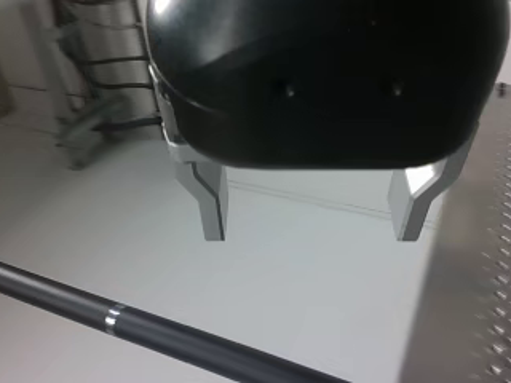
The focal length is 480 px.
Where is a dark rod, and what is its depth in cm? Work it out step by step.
Location: (131, 324)
Endpoints: (129, 340), (140, 310)
Span in pixels = sqrt((140 - 129)^2 + (340 - 310)^2) = 32 px
True span: about 2.8 cm
Distance = focal length * true span / span in pixels = 480 * 2.8 / 32 = 42.0 cm
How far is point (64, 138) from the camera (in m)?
1.816
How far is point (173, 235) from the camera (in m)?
1.585
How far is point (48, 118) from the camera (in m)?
2.271
